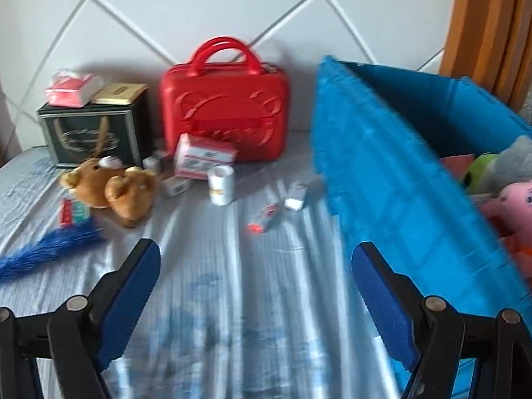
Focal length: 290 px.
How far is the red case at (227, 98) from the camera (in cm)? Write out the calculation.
Physical size ≈ 27.9 cm
Endpoints: (160, 95), (288, 101)
Size in the image = √((288 − 160)² + (101 − 95)²) = 128 px
Distance from the camera = focal length × physical size ÷ size in the image = 290 × 27.9 ÷ 128 = 63.2 cm
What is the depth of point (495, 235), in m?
0.172
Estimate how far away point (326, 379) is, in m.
0.322
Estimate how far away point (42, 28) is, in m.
0.569
